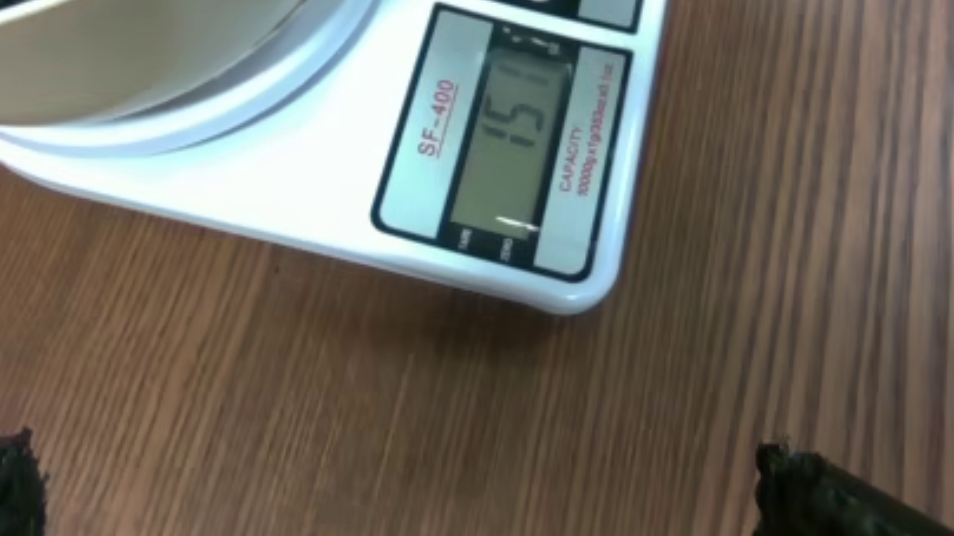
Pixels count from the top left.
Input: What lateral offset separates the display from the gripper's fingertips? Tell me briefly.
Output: 2.1 cm right.
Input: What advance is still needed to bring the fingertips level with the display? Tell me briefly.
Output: 10.9 cm from the fingertips.
